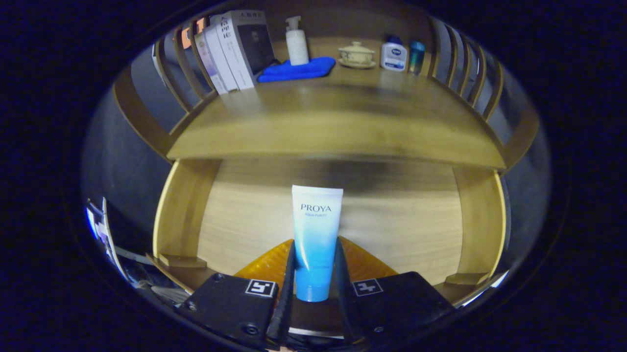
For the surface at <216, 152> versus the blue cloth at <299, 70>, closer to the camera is the surface at <216, 152>.
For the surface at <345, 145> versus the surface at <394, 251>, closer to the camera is the surface at <345, 145>.
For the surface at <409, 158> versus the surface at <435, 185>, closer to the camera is the surface at <409, 158>.
